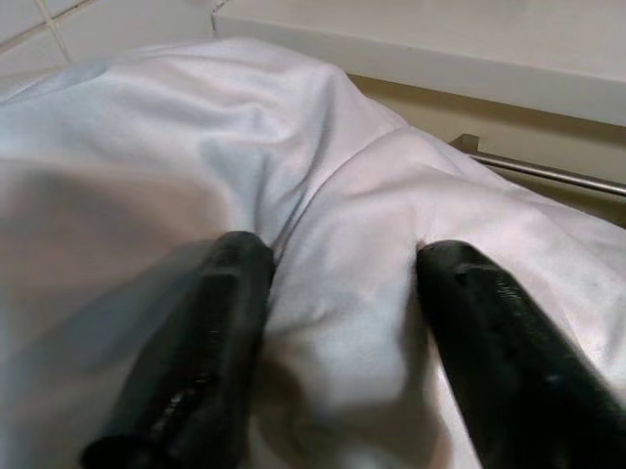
I'd like to know the distance between the surface at (412, 170) and the surface at (280, 288). 64 millimetres
How much distance separates the camera from the surface at (280, 288)? 89 millimetres
Can you see whether the surface at (312, 359) or the surface at (327, 219) is farther from the camera? The surface at (327, 219)
how far apart the surface at (327, 219) and the surface at (312, 359) 36 millimetres
Let me know the depth of the surface at (391, 157). 128 millimetres
